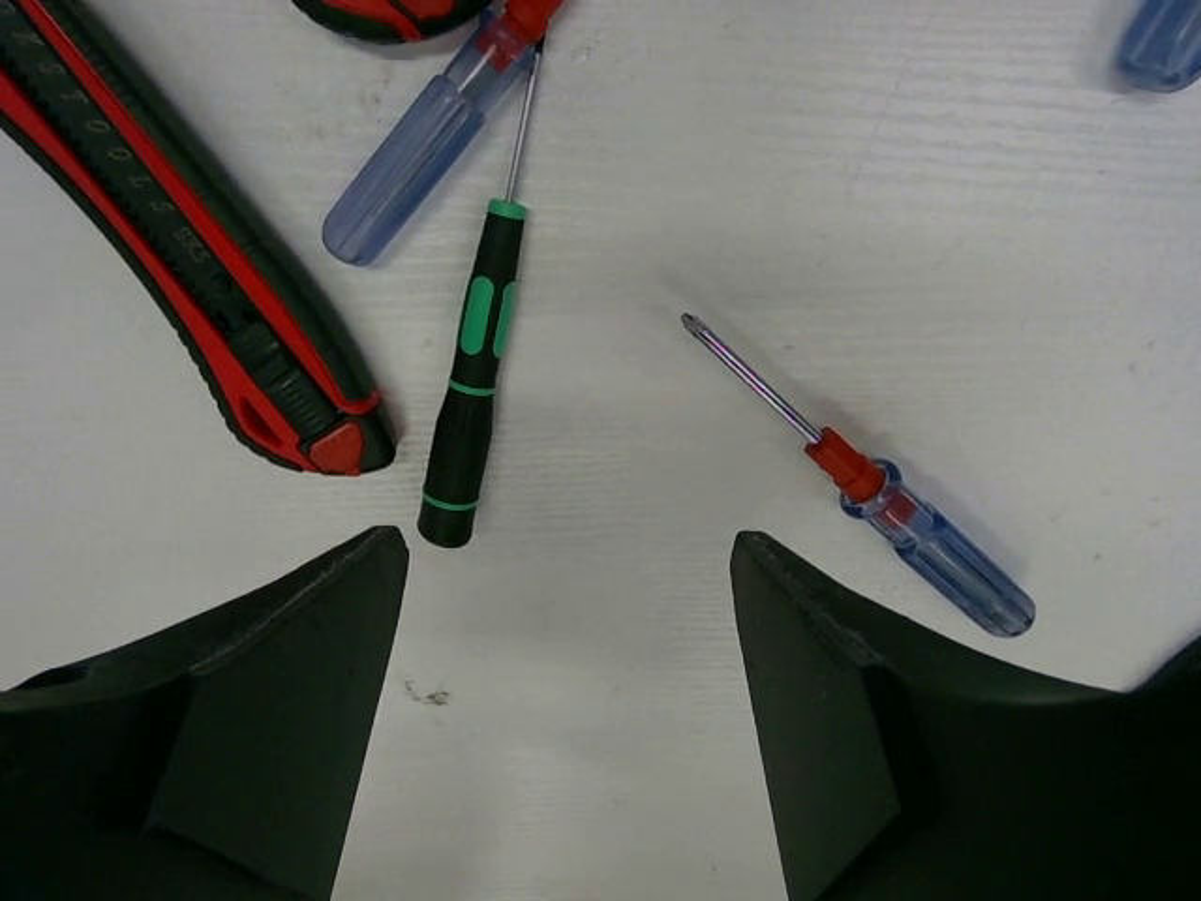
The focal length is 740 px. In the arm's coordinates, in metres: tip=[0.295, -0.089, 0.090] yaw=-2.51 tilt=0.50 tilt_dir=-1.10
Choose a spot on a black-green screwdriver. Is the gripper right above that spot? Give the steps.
Black-green screwdriver: pixel (470, 395)
Where the gripper would land: (554, 423)
Offset right in the image ≈ -0.023 m
Offset up in the image ≈ 0.013 m
Image right, in the arm's axes = (cos(yaw), sin(yaw)) = (cos(-2.51), sin(-2.51)) = (-0.807, -0.590)
Image up, in the arm's axes = (-sin(yaw), cos(yaw)) = (0.590, -0.807)
Move = offset right × image right + offset up × image up = -0.023 × (-0.807, -0.590) + 0.013 × (0.590, -0.807) = (0.026, 0.003) m
New position = tip + move = (0.295, -0.089) + (0.026, 0.003) = (0.321, -0.086) m
Distance to move = √(0.026² + 0.003²) = 0.026 m
Lined up (within 0.02 m)? 0.026 ≥ 0.02, so no
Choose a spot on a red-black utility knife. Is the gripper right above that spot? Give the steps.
Red-black utility knife: pixel (188, 263)
Where the gripper would land: (554, 423)
Offset right in the image ≈ -0.091 m
Offset up in the image ≈ 0.048 m
Image right, in the arm's axes = (cos(yaw), sin(yaw)) = (cos(-2.51), sin(-2.51)) = (-0.807, -0.590)
Image up, in the arm's axes = (-sin(yaw), cos(yaw)) = (0.590, -0.807)
Move = offset right × image right + offset up × image up = -0.091 × (-0.807, -0.590) + 0.048 × (0.590, -0.807) = (0.102, 0.015) m
New position = tip + move = (0.295, -0.089) + (0.102, 0.015) = (0.397, -0.074) m
Distance to move = √(0.102² + 0.015²) = 0.103 m
Lined up (within 0.02 m)? 0.103 ≥ 0.02, so no
